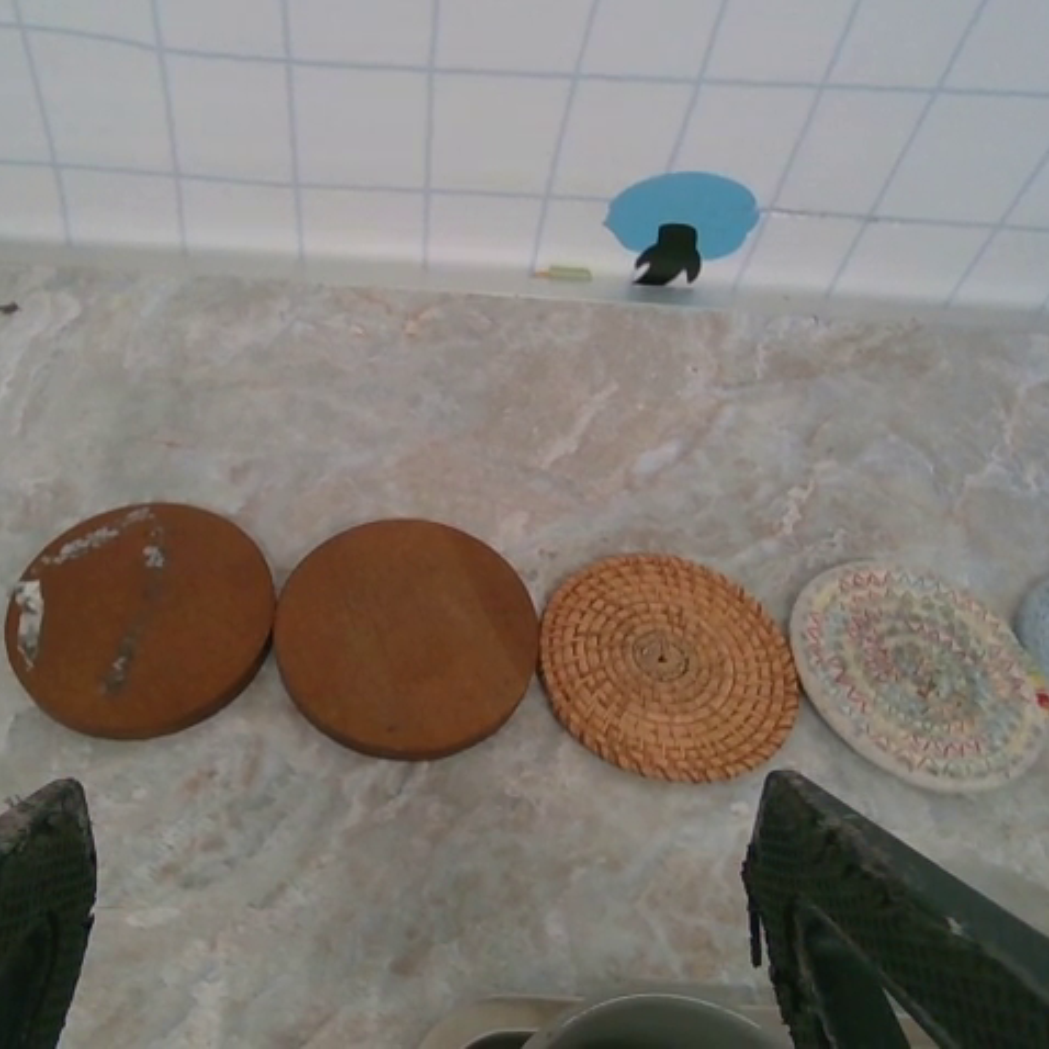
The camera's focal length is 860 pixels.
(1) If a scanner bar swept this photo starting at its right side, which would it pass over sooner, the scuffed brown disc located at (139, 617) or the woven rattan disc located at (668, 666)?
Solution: the woven rattan disc
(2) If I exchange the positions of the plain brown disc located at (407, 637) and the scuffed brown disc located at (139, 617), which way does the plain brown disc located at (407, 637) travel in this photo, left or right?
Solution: left
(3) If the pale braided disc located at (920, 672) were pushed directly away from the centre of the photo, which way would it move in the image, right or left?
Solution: right
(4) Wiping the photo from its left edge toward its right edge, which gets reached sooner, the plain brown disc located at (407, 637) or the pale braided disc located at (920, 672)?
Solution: the plain brown disc
